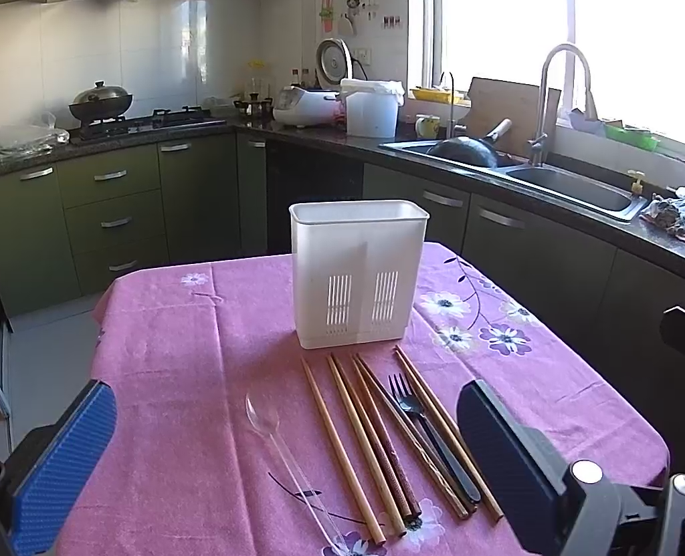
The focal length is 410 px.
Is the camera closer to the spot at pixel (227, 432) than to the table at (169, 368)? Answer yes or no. yes
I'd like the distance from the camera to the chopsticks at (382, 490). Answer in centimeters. The camera is 30.3 cm from the chopsticks at (382, 490).
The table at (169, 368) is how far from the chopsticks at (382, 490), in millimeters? About 264 mm apart.
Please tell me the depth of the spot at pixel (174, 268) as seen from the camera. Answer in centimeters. The camera is 63.6 cm from the spot at pixel (174, 268).
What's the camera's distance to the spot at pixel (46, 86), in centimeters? Depth: 154.8 cm.
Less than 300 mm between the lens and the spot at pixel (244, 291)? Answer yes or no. no
